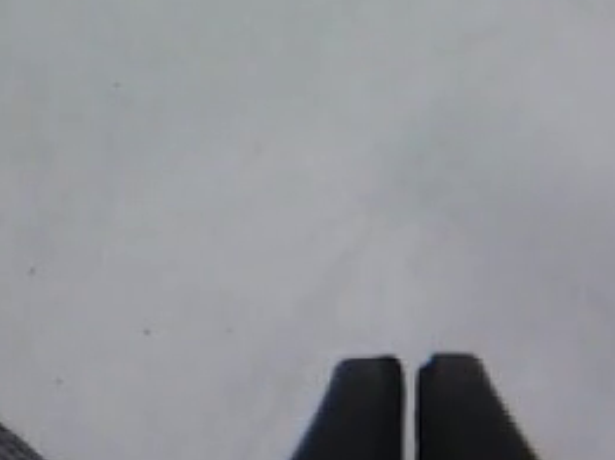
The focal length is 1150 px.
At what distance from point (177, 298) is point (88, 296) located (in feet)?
0.084

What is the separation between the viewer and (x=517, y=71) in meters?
0.305

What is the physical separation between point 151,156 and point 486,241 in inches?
3.80

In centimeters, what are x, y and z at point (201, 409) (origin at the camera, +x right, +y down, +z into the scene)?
(-2.8, 4.7, 31.9)

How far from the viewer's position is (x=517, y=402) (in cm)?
30.0

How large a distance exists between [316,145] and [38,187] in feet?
0.265

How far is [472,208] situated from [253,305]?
0.065 meters

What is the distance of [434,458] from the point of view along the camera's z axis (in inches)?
3.79

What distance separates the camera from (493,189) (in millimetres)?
305

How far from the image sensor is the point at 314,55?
1.045 ft

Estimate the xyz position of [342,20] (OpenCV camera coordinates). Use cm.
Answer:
(1.0, -5.8, 31.7)

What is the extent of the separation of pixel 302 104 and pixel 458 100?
0.142 ft

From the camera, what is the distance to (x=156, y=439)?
0.322 meters

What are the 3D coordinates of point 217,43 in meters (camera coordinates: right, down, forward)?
(-0.025, -0.053, 0.325)

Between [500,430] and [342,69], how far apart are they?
22.6 centimetres

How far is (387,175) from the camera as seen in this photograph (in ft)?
1.022

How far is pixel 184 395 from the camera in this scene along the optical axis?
32.1 cm

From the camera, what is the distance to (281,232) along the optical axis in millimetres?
317
